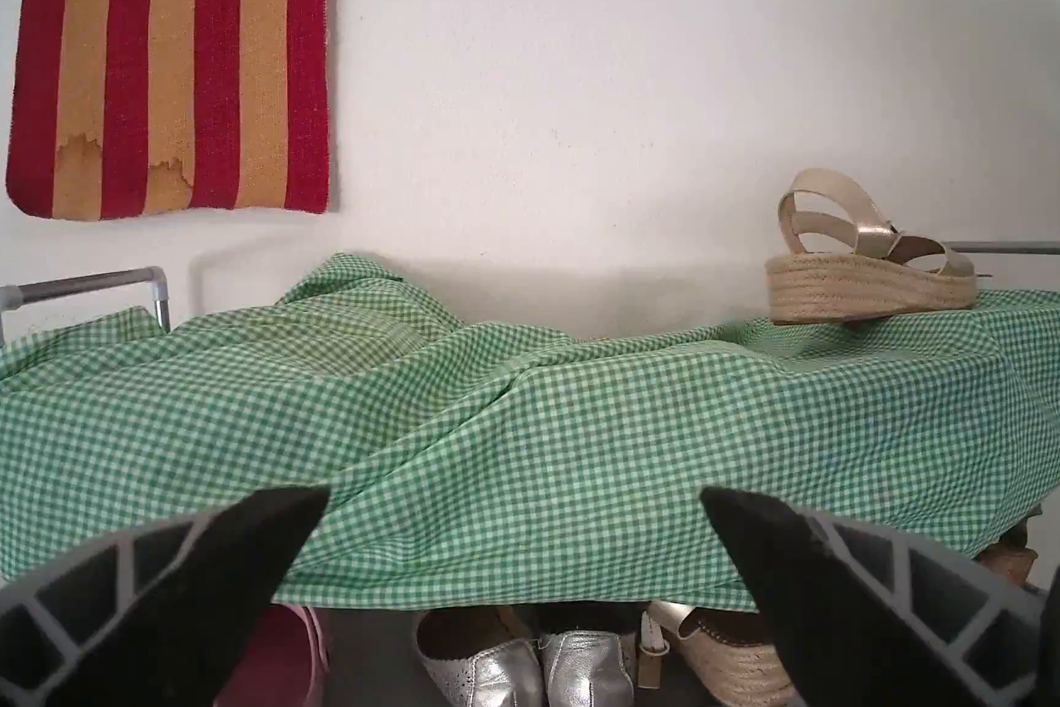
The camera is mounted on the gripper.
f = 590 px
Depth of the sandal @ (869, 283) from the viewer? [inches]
approx. 17.9 in
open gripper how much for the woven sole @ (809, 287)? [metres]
approx. 0.048 m
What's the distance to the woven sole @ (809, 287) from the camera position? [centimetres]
approx. 44.6 cm
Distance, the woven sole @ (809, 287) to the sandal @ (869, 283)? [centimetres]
approx. 5.7 cm
